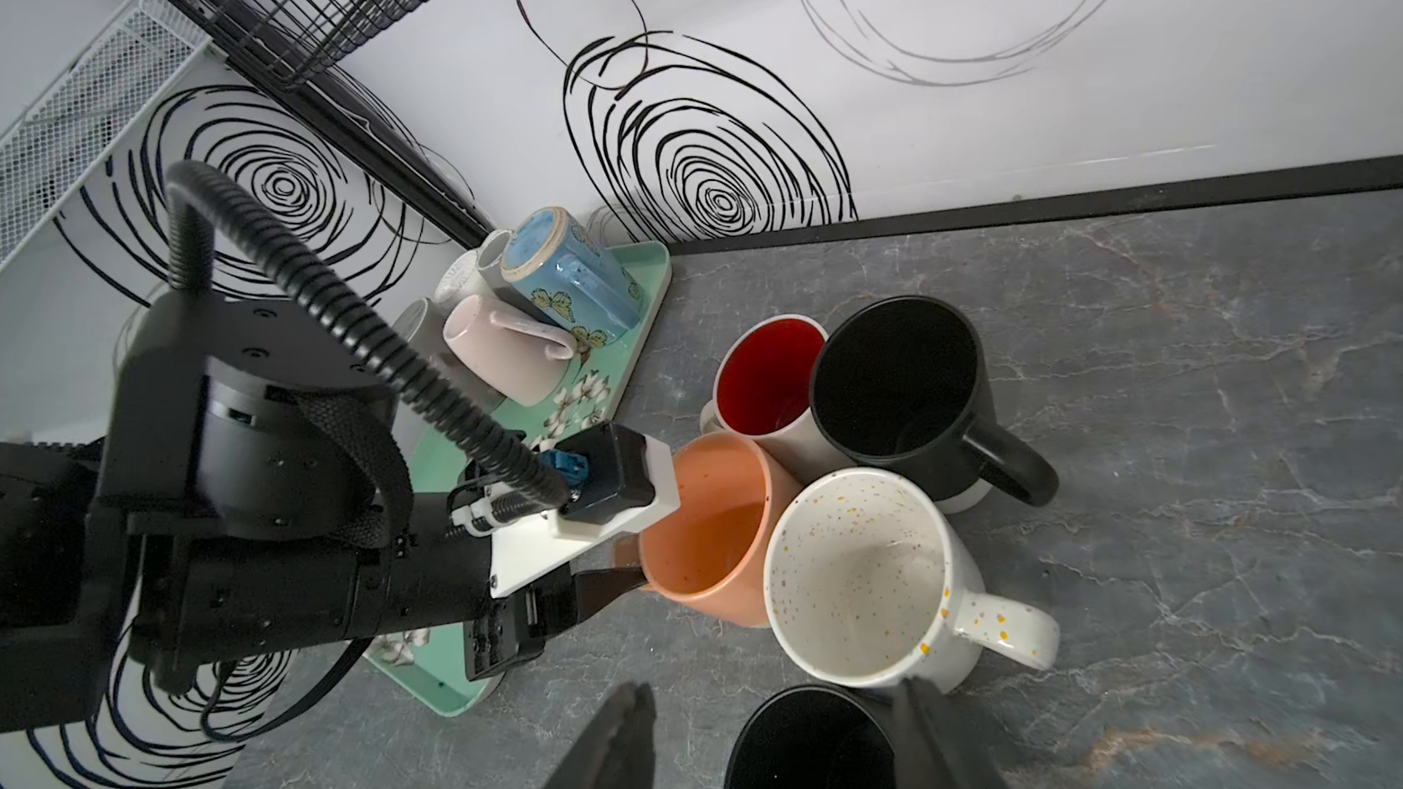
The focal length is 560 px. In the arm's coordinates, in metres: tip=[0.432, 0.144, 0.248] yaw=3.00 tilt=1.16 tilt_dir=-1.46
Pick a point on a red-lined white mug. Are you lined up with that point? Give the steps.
Red-lined white mug: pixel (765, 374)
Where the gripper would land if lowered vertically: (1014, 778)
Offset right in the picture ≈ -0.100 m
Offset up in the picture ≈ 0.218 m
Picture right, in the arm's axes = (cos(yaw), sin(yaw)) = (cos(3.00), sin(3.00)) = (-0.990, 0.141)
Picture up, in the arm's axes = (-sin(yaw), cos(yaw)) = (-0.141, -0.990)
Move = offset right · picture right + offset up · picture up = -0.100 · (-0.990, 0.141) + 0.218 · (-0.141, -0.990) = (0.068, -0.230) m
Goal = tip + move = (0.432, 0.144) + (0.068, -0.230) = (0.500, -0.086) m
Distance to move = √(0.068² + (-0.230)²) = 0.240 m
Lined up (within 0.02 m)? 0.240 ≥ 0.02, so no
